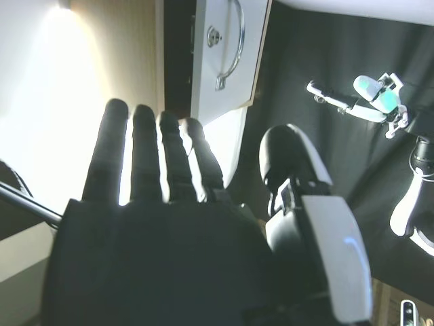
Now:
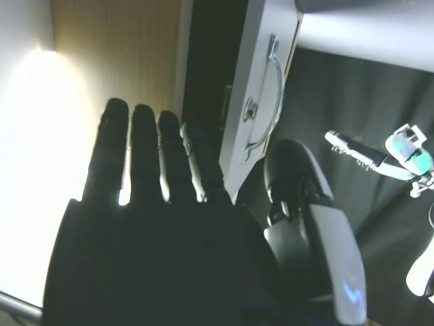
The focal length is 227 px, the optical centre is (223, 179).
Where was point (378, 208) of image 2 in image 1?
[374, 165]
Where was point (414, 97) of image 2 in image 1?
[407, 50]
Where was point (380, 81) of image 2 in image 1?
[374, 35]
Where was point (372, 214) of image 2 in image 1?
[368, 171]
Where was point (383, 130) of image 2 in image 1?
hidden
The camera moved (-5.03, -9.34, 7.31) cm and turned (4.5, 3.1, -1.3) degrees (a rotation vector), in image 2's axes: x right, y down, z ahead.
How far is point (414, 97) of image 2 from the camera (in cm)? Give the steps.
Same point in image 1: (407, 50)
Lens distortion: too large to triangulate
Depth by eye ≈ 76.0 cm
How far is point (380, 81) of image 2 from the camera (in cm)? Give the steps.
Same point in image 1: (374, 35)
Lens distortion: small
With the camera's turn undone = (374, 35) rotated by (-4.5, -3.1, 1.3) degrees = (354, 66)
Parallax in x = 354 - 380 = -26 px
Pixels from centre = 354 - 223 = 131 px
Depth = (focal length · move right - pixels from centre · move ahead) / parallax = (227 · (-5.03) - 131 · 7.31) / (-26) = (-1141.81 - 957.61) / (-26) = -2099.42 / (-26) = 80.7 cm
